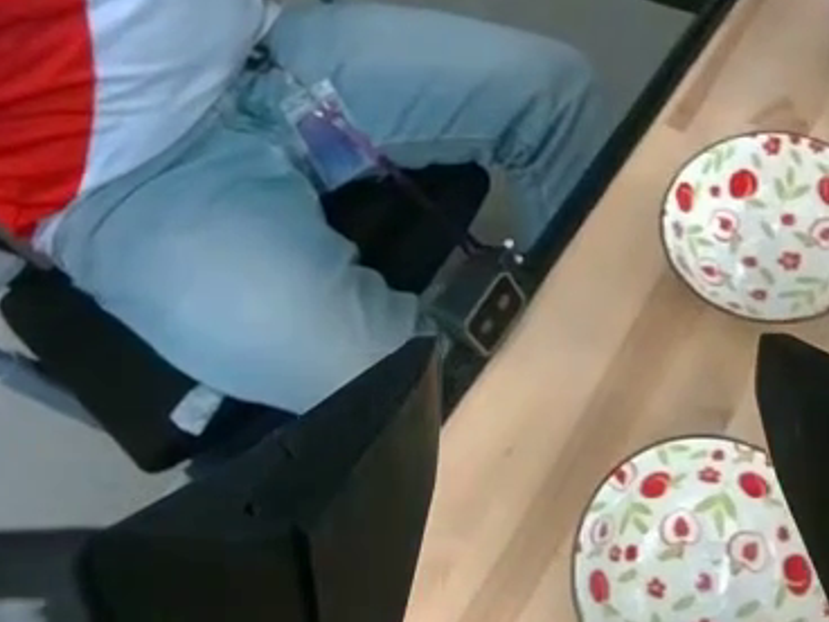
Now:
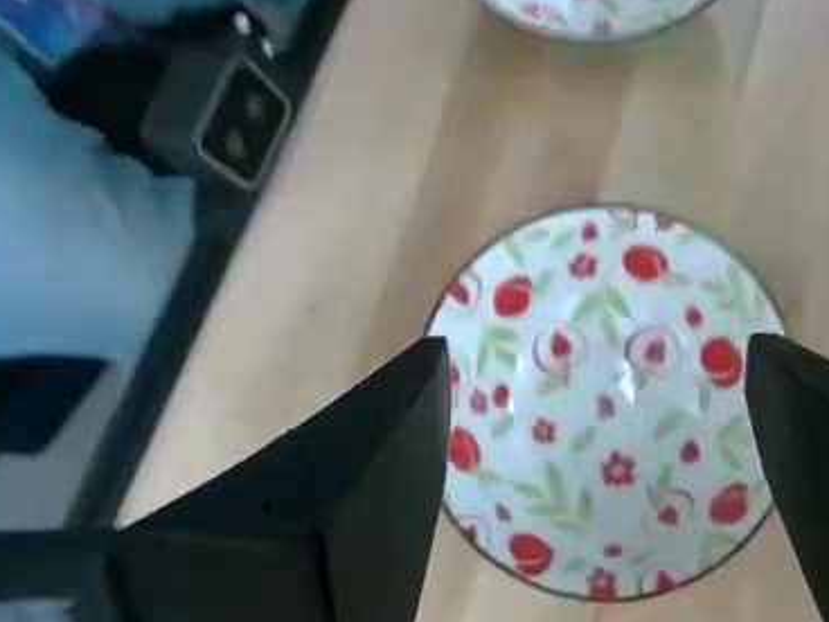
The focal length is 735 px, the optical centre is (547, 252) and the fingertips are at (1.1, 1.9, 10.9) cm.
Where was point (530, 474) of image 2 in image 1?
[640, 617]
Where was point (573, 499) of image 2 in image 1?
out of view
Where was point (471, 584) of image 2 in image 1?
out of view
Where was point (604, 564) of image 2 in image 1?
out of view
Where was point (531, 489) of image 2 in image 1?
out of view
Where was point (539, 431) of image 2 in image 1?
[652, 587]
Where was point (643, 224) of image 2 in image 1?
[756, 458]
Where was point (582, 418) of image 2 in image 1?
[686, 585]
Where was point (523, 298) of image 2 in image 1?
[662, 487]
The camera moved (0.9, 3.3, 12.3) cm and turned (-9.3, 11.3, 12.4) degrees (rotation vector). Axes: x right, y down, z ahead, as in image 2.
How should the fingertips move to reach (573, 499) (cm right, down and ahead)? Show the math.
Match in image 1: out of view, so can't triangulate
Depth ≈ 25.5 cm
Right of the camera = (x − centre x) × depth / focal length = (573 − 547) × 25.5 / 735 = 0.9 cm
Down from the camera = (y − centre y) × depth / focal length = (499 − 252) × 25.5 / 735 = 8.6 cm
Offset = (right, down, depth) − fingertips = (0.9, 8.6, 25.5) − (1.1, 1.9, 10.9) = (-0.2, 6.7, 14.6) cm
Between the fingers? no
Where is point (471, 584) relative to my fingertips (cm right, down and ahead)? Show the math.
Match in image 1: out of view, so can't triangulate
Depth ≈ 26.3 cm
Right of the camera = (x − centre x) × depth / focal length = (471 − 547) × 26.3 / 735 = -2.7 cm
Down from the camera = (y − centre y) × depth / focal length = (584 − 252) × 26.3 / 735 = 11.9 cm
Offset = (right, down, depth) − fingertips = (-2.7, 11.9, 26.3) − (1.1, 1.9, 10.9) = (-3.8, 10.0, 15.4) cm
Between the fingers? no
